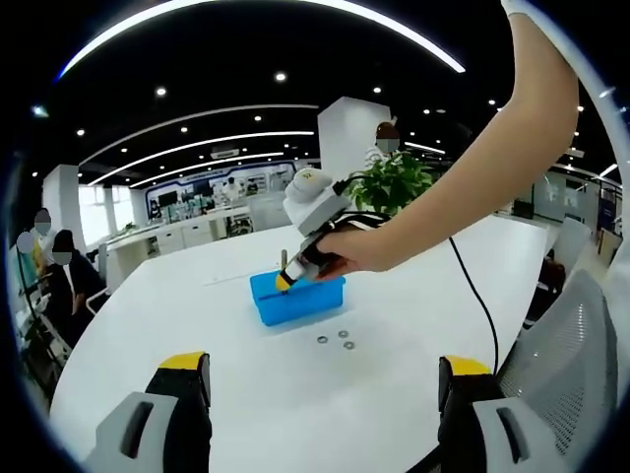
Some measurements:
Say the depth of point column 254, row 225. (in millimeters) 1719 mm
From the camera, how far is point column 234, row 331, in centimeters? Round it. 32 cm
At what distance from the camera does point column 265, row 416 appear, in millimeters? 175 mm
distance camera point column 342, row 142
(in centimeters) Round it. 295 cm
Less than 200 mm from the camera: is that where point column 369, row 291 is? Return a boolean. False
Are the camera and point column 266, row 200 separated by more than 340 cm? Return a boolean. False
